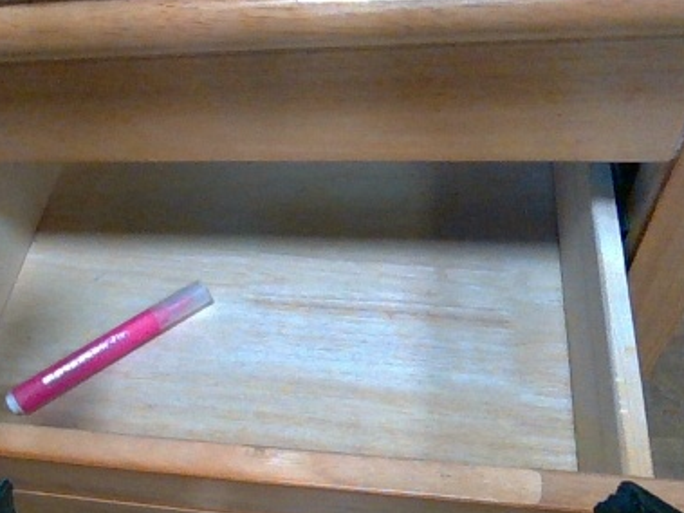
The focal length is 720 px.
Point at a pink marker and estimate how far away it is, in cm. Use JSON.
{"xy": [109, 349], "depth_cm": 41.0}
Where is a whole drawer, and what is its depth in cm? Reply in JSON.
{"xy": [293, 470], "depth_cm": 24.8}
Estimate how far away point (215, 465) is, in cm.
25.5
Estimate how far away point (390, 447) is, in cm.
36.1
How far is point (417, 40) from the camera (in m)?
0.249
